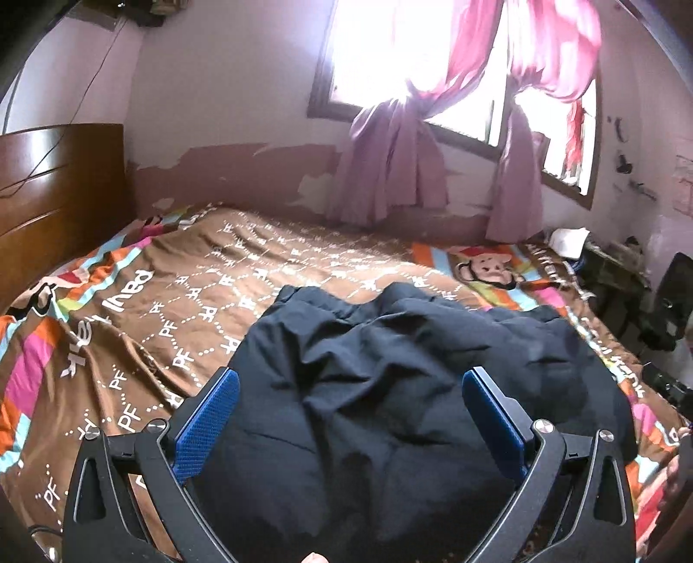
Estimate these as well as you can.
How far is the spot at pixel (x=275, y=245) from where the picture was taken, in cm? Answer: 71.6 cm
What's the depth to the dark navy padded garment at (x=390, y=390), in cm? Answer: 19.1 cm
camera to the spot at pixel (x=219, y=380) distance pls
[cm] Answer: 9.9 cm
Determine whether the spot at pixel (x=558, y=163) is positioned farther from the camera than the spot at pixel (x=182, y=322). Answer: yes
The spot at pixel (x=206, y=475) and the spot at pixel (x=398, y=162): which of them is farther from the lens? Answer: the spot at pixel (x=398, y=162)
